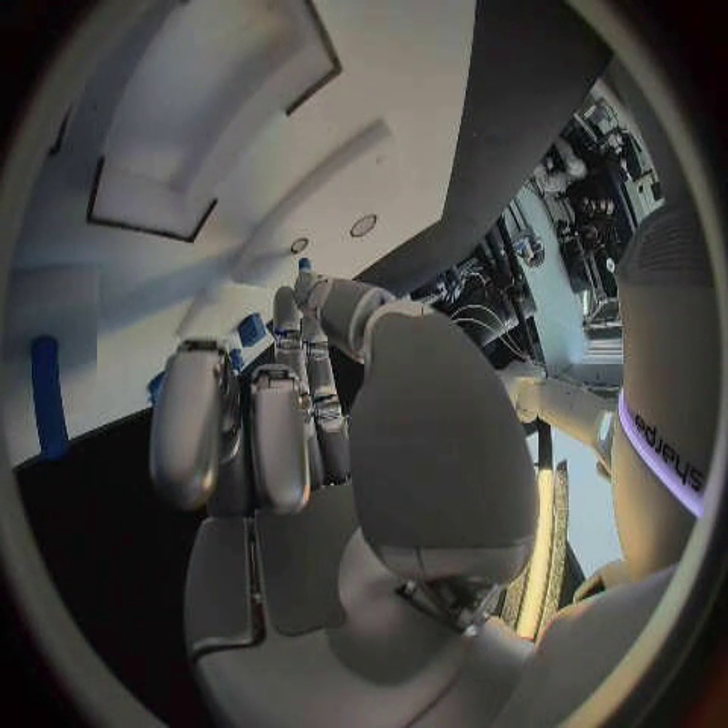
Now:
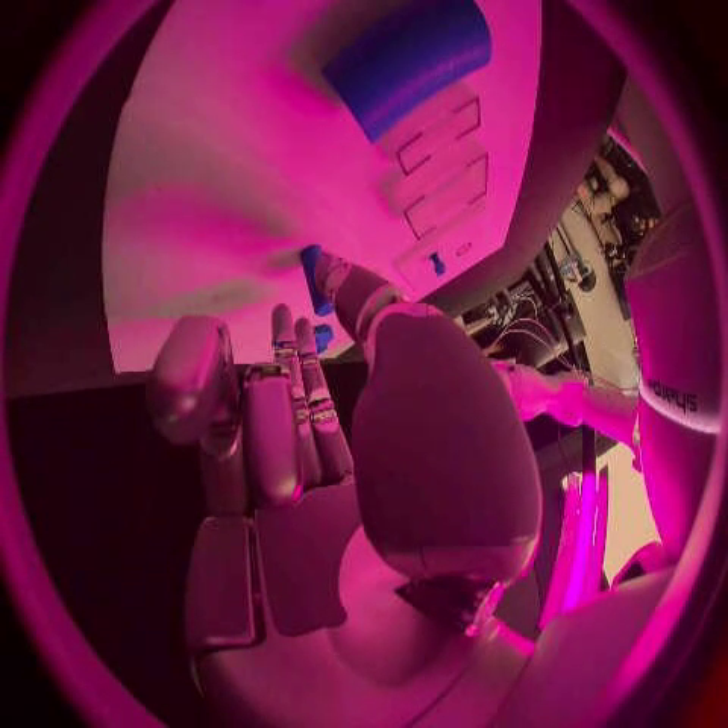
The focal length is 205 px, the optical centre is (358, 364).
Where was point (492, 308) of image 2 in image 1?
[440, 284]
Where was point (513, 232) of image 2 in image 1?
[457, 198]
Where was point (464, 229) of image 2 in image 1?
[357, 191]
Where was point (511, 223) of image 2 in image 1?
[453, 183]
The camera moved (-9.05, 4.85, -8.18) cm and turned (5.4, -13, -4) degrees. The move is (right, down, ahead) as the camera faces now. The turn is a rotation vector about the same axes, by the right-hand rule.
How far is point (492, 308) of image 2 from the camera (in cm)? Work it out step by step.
Same point in image 1: (440, 284)
Lens distortion: too large to triangulate
Depth by eye ≈ 155.7 cm
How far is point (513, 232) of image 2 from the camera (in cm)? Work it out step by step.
Same point in image 1: (457, 198)
Lens distortion: too large to triangulate
Depth by eye ≈ 24.8 cm
